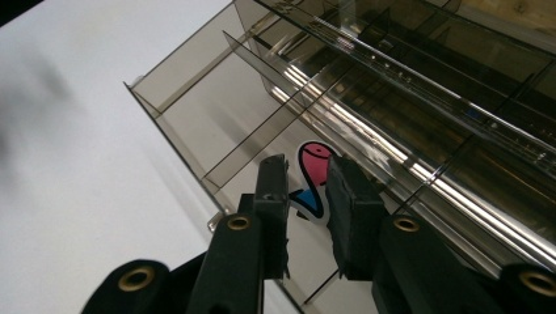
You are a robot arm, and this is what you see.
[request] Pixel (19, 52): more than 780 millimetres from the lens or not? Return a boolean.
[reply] False
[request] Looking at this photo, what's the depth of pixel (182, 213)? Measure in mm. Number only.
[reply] 224
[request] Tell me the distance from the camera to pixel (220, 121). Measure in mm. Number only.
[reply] 258
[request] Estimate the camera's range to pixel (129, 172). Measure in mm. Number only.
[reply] 255
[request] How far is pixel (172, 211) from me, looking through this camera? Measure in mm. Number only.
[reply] 227
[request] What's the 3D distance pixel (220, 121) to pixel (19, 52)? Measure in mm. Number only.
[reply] 346
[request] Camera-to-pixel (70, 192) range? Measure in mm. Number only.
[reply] 260
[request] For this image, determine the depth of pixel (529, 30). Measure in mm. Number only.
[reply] 183
